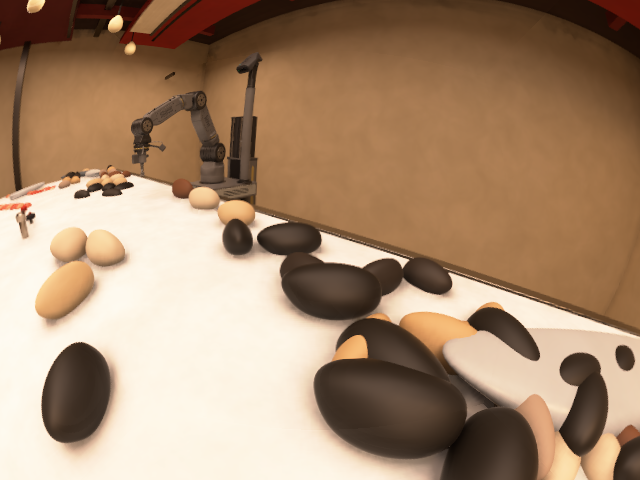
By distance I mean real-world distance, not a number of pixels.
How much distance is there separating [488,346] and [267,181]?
3320 mm

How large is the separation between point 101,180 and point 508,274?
3.418 meters

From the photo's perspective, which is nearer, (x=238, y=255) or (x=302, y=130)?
(x=238, y=255)

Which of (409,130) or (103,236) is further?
(409,130)

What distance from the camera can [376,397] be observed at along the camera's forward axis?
0.143 meters

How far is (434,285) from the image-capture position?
0.362 m

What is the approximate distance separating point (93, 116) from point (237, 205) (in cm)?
387.0

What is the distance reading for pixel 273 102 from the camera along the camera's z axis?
283.1 centimetres

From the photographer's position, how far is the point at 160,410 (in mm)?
141

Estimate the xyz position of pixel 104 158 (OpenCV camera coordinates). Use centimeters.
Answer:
(-327.8, -124.0, 249.0)

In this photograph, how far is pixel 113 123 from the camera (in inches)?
95.10

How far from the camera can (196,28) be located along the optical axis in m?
2.043

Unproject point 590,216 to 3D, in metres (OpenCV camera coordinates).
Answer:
(2.597, -0.226, 1.251)

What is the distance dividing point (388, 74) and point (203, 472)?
9.116ft

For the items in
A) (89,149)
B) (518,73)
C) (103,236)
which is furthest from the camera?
(89,149)

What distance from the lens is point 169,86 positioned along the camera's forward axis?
2968 millimetres

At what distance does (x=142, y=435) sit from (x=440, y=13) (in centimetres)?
312.0

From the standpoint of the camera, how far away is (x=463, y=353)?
7.64 inches

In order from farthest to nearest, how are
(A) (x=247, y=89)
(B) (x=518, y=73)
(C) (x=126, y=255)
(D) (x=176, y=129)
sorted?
(D) (x=176, y=129) → (B) (x=518, y=73) → (A) (x=247, y=89) → (C) (x=126, y=255)

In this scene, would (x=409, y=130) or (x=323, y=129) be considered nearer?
(x=409, y=130)

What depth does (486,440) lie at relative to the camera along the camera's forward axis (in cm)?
9.9

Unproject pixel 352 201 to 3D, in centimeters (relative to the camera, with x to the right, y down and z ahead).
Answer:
(36.3, -43.0, 265.8)

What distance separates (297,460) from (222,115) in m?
4.275
